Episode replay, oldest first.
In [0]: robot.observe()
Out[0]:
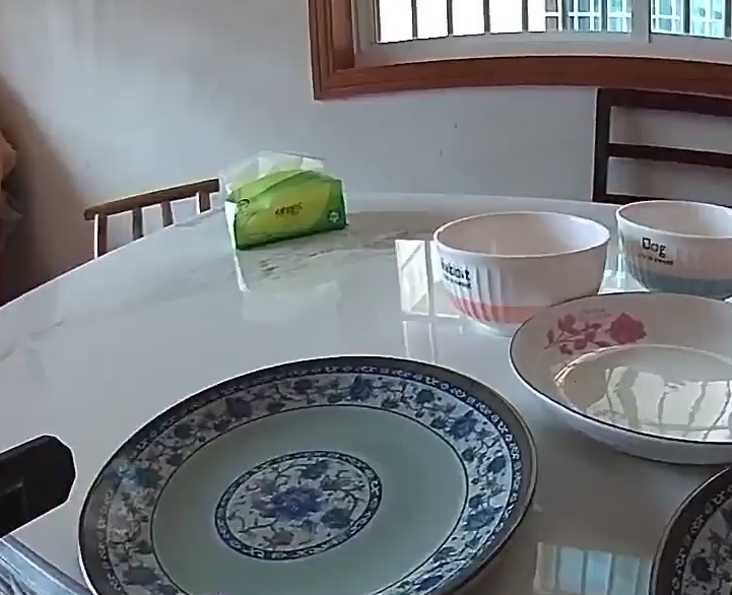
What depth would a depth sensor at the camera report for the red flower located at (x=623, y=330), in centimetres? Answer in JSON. {"value_cm": 35}
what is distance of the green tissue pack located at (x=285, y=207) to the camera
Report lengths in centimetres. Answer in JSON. {"value_cm": 70}
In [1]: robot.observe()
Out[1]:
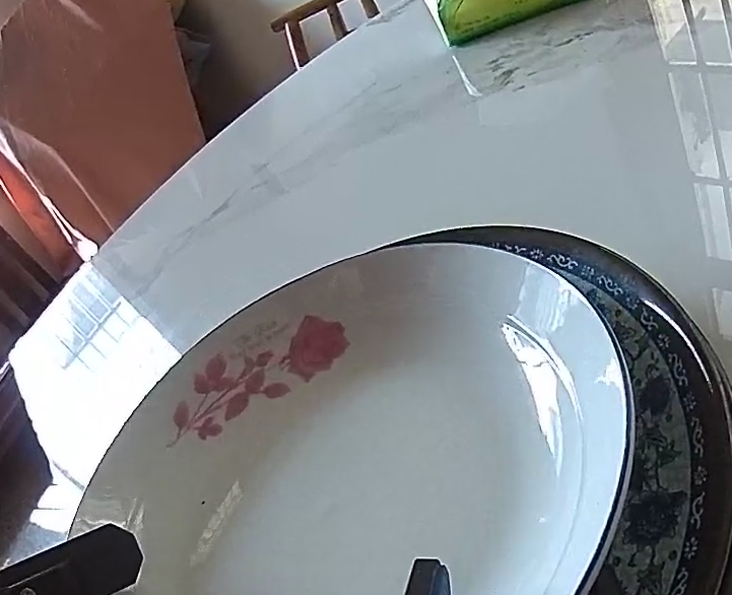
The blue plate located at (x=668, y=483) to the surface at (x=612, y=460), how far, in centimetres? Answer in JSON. {"value_cm": 2}
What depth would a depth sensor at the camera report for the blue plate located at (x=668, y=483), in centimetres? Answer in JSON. {"value_cm": 12}
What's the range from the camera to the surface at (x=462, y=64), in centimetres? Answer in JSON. {"value_cm": 44}
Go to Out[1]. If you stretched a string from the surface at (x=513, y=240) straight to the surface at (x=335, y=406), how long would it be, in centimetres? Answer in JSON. {"value_cm": 8}
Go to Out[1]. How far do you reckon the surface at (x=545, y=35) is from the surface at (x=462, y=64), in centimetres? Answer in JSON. {"value_cm": 6}
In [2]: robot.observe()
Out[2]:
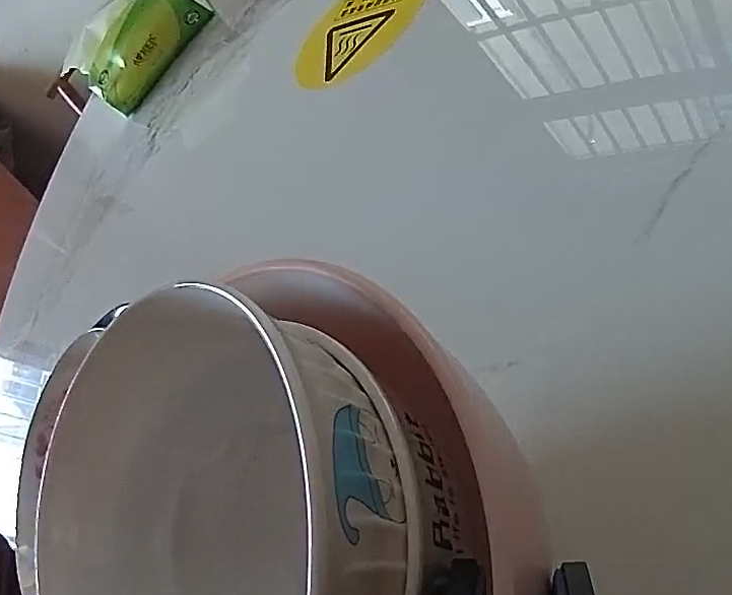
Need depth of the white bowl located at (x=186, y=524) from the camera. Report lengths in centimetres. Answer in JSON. {"value_cm": 16}
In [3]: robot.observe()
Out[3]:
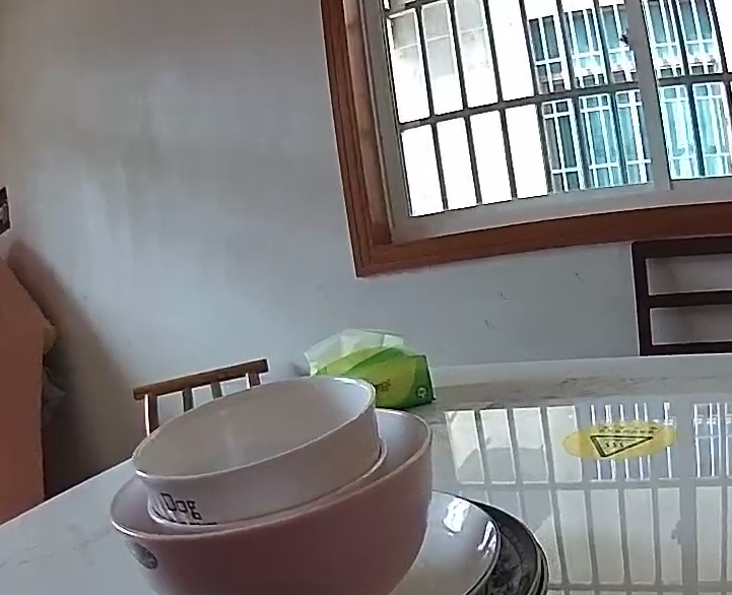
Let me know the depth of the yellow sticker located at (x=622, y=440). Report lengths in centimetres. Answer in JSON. {"value_cm": 48}
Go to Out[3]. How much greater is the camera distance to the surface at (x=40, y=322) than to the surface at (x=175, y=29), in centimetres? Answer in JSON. {"value_cm": 39}
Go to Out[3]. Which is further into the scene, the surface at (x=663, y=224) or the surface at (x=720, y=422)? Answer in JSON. {"value": "surface at (x=663, y=224)"}
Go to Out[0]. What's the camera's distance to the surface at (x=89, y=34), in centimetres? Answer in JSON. {"value_cm": 185}
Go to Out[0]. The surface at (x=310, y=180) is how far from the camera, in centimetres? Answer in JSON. {"value_cm": 71}
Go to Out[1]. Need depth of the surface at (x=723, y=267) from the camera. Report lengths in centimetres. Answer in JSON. {"value_cm": 18}
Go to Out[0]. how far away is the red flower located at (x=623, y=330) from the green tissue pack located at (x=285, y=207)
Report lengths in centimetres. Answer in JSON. {"value_cm": 44}
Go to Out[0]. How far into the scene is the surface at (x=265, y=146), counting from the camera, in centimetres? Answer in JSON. {"value_cm": 166}
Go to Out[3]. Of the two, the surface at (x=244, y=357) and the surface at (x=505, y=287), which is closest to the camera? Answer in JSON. {"value": "surface at (x=505, y=287)"}
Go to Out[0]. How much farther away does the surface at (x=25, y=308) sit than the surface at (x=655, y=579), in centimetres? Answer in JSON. {"value_cm": 51}
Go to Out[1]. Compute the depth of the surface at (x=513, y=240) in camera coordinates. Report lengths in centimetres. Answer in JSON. {"value_cm": 20}
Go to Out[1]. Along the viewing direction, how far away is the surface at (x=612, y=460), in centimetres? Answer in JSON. {"value_cm": 11}
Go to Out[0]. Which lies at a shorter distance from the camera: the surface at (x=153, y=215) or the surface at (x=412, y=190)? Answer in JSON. {"value": "surface at (x=412, y=190)"}
